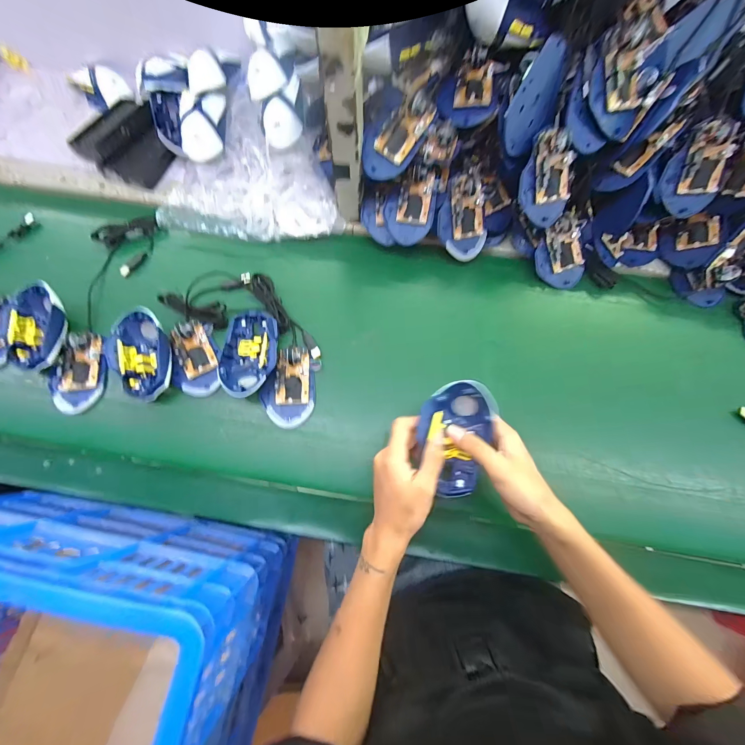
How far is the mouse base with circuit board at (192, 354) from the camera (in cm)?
44.7
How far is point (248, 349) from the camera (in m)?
0.422
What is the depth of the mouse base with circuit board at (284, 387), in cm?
44.0
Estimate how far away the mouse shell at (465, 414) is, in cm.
35.0
